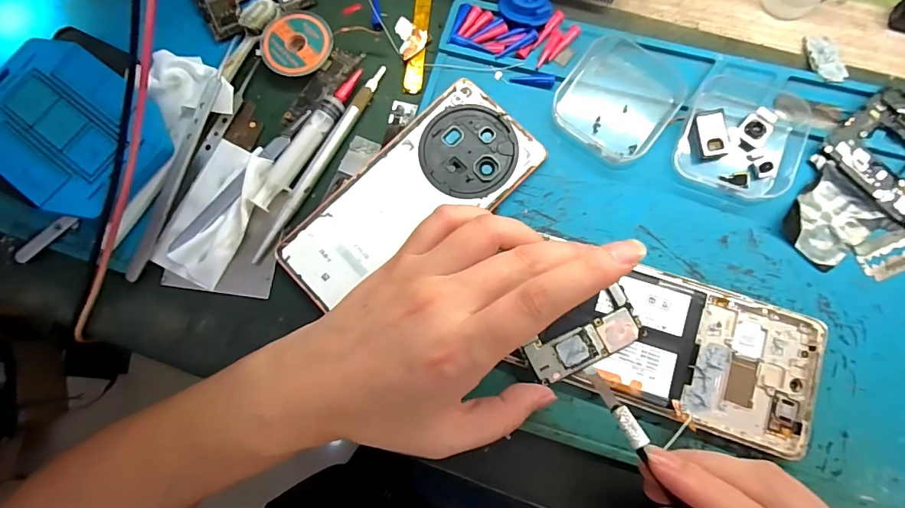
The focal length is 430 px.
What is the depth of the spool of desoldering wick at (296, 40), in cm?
27.4
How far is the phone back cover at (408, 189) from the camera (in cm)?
25.7
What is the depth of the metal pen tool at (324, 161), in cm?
26.5
